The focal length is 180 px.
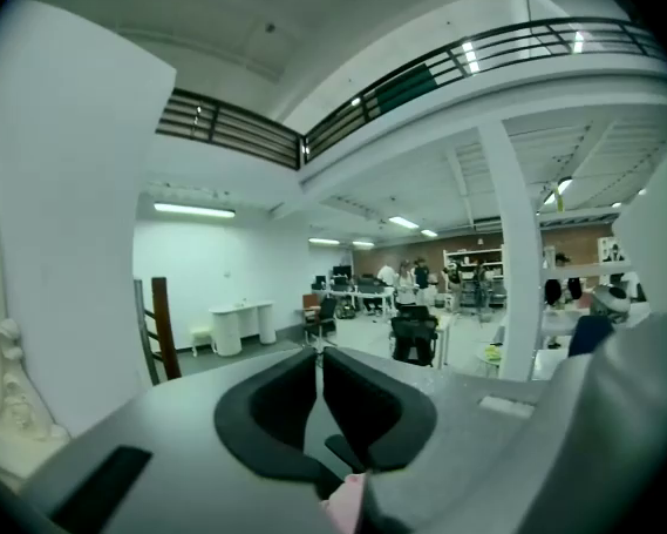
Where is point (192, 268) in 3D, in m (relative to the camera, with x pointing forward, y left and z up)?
(2.517, 2.401, -0.048)

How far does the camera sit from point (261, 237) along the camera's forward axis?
3526mm

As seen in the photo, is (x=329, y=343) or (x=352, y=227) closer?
(x=329, y=343)

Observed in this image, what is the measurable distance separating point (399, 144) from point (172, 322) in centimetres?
402.3

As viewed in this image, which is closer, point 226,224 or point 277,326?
point 226,224

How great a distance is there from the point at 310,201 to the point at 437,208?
9.678 ft

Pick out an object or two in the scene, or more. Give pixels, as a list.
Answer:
- pink scrap (345, 505)

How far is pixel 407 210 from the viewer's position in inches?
154.37

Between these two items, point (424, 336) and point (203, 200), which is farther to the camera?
point (203, 200)

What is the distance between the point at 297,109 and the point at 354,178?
3386mm

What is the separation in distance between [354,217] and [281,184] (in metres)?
2.156

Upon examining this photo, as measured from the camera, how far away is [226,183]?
2.072m

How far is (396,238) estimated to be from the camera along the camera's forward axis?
611.5 centimetres

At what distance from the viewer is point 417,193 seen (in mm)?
2975

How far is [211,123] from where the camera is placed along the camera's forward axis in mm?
1653

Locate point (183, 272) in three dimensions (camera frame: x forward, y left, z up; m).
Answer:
(2.400, 2.509, -0.130)

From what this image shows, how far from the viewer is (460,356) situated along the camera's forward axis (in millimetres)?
2592

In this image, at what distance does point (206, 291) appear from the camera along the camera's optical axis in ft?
8.806
